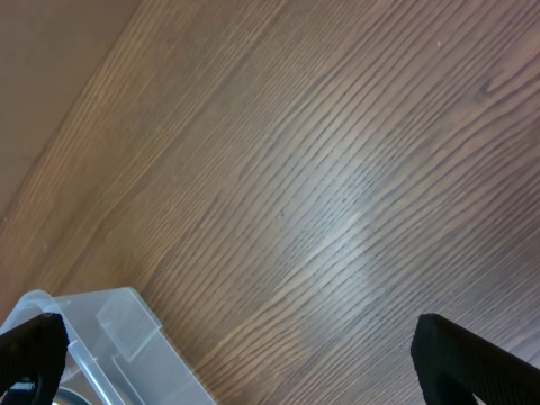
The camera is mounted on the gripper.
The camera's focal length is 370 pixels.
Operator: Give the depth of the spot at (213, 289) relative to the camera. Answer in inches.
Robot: 16.2
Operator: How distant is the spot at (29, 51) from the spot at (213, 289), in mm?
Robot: 348
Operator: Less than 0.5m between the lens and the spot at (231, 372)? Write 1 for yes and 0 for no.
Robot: 1
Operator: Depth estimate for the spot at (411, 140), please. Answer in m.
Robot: 0.347
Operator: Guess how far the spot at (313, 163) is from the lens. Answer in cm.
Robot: 37.6
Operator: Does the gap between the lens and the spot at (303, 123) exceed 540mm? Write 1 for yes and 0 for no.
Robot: 0
